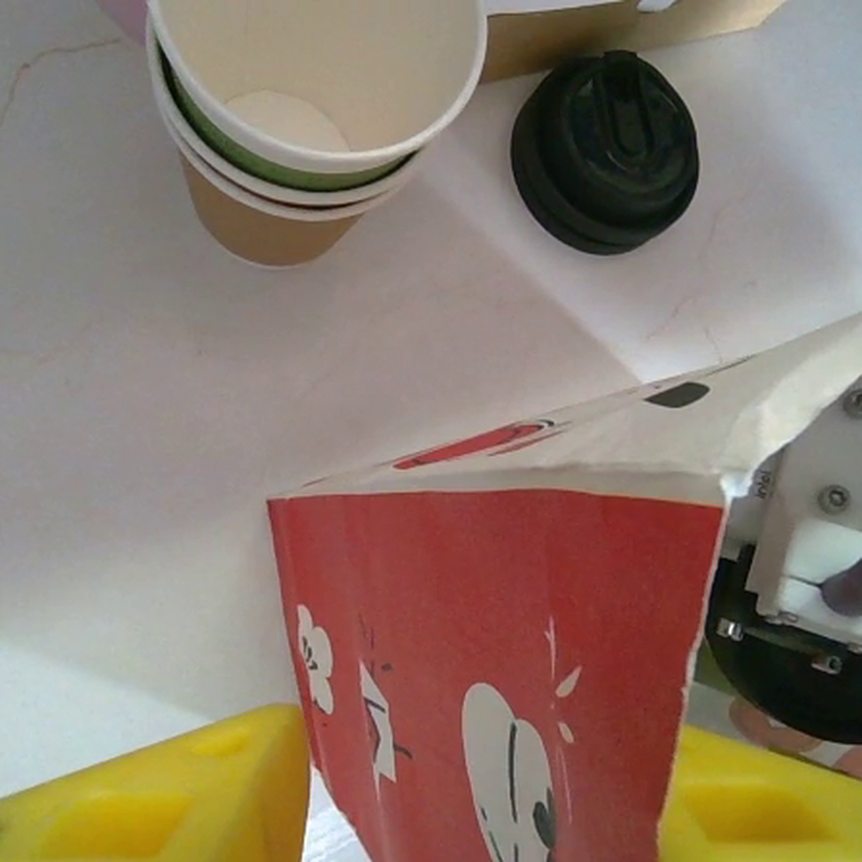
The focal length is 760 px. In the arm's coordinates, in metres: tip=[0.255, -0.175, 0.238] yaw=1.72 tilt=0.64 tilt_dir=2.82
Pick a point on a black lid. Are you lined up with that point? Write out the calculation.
Black lid: at (605, 135)
Going straight down, the gripper lands at: (264, 611)
Offset right in the image ≈ 0.142 m
Offset up in the image ≈ 0.204 m
Image right, in the arm's axes = (cos(yaw), sin(yaw)) = (cos(1.72), sin(1.72)) = (-0.149, 0.989)
Image up, in the arm's axes = (-sin(yaw), cos(yaw)) = (-0.989, -0.149)
Move = offset right * image right + offset up * image up = 0.142 * (-0.149, 0.989) + 0.204 * (-0.989, -0.149) = (-0.223, 0.110) m
Goal = tip + move = (0.255, -0.175) + (-0.223, 0.110) = (0.032, -0.065) m
Length of the move = sqrt((-0.223)^2 + 0.110^2) = 0.249 m
Lined up (within 0.02 m)? 0.249 >= 0.02, so no
